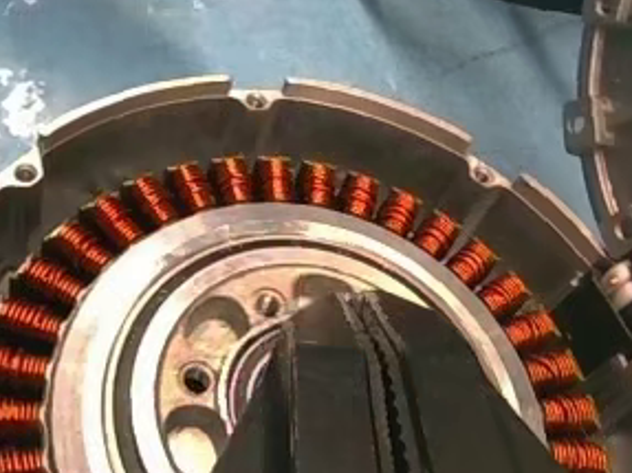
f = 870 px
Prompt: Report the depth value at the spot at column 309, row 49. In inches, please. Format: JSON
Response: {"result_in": 6.9}

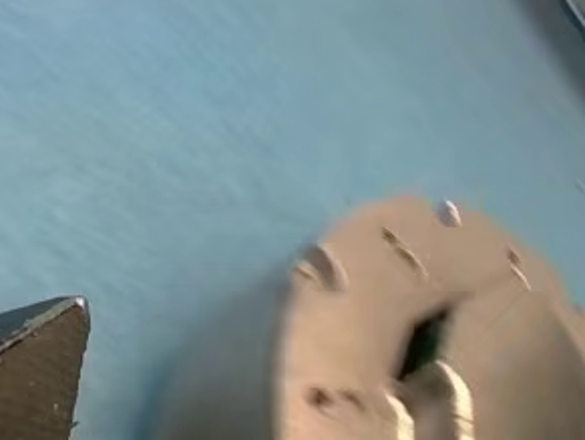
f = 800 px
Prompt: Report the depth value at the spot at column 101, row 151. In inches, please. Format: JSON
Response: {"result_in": 6.1}

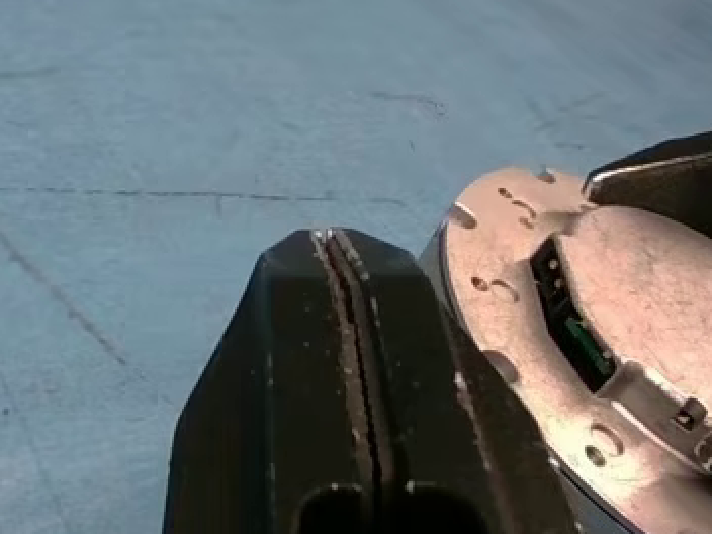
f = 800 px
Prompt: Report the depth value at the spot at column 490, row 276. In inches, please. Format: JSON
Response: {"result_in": 5.5}

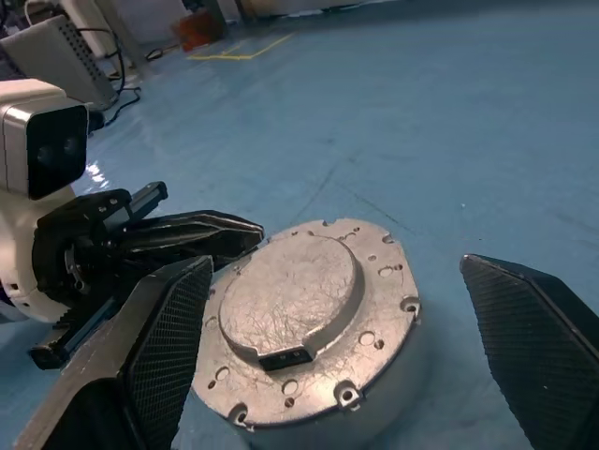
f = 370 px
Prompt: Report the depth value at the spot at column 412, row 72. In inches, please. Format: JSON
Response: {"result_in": 13.6}

